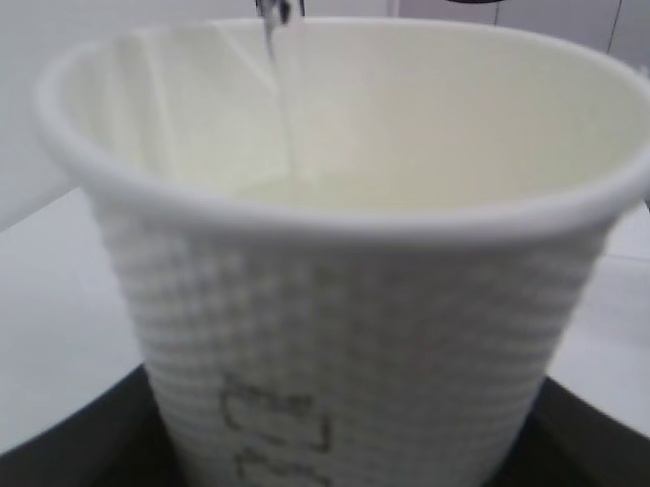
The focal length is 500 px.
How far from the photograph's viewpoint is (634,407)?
0.307 metres

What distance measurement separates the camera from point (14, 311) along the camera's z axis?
380 millimetres

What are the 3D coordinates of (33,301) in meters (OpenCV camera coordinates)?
(-0.226, 0.058, 0.390)

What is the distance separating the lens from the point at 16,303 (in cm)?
38.8

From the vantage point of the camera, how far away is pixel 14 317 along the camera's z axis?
375mm

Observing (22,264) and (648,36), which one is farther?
(648,36)

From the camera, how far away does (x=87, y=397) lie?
1.016 ft

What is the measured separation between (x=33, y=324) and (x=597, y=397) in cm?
38.8

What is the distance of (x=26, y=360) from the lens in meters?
0.337

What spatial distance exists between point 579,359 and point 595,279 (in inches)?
4.09

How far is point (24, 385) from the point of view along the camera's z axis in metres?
0.319

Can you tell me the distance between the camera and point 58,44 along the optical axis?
0.499m

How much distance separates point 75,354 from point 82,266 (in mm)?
111

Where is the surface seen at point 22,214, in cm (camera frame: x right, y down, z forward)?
(-30.4, -1.3, 50.8)

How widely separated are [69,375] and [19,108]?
28.9 centimetres

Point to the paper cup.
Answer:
(345,305)

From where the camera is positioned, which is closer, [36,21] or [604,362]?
[604,362]
